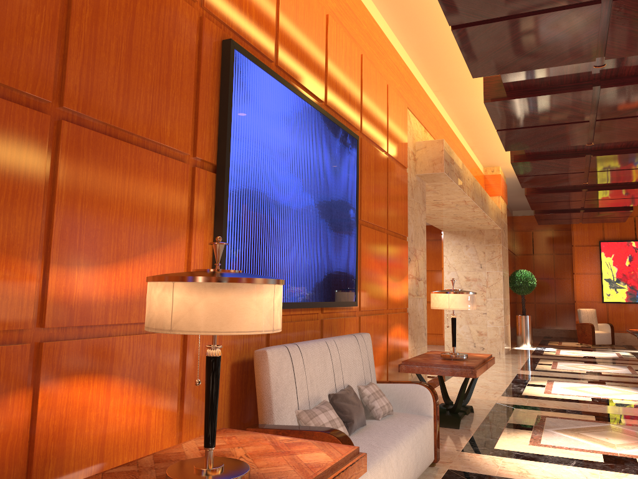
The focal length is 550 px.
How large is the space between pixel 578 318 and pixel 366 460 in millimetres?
14675

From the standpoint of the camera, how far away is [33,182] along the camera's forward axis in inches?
75.0

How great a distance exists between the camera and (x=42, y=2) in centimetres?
197

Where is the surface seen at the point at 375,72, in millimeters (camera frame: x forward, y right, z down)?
(5455, 557, -1435)

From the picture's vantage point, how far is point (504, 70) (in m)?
5.04

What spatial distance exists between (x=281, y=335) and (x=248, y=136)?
1267 mm

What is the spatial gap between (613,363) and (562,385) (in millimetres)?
3523

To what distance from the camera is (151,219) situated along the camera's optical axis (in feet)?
8.00

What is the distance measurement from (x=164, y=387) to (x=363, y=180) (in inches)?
117

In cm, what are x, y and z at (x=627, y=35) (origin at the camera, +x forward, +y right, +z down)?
(435, 243, -143)

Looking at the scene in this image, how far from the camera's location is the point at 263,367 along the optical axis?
2.85 m

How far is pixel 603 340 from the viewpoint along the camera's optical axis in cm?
1454

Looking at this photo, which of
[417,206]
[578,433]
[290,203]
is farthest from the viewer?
[417,206]

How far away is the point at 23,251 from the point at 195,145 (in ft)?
3.58

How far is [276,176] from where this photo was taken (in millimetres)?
3394

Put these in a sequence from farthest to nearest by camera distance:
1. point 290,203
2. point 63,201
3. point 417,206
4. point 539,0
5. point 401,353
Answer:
point 417,206 → point 401,353 → point 539,0 → point 290,203 → point 63,201

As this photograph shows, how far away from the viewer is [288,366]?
9.76 feet

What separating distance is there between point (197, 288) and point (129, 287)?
0.78 m

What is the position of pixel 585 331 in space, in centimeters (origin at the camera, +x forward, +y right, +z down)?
(1467, 710, 303)

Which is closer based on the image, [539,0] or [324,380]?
[324,380]

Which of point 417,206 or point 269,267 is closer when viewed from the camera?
point 269,267

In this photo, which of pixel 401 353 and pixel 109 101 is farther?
pixel 401 353

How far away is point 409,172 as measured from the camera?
6.64m
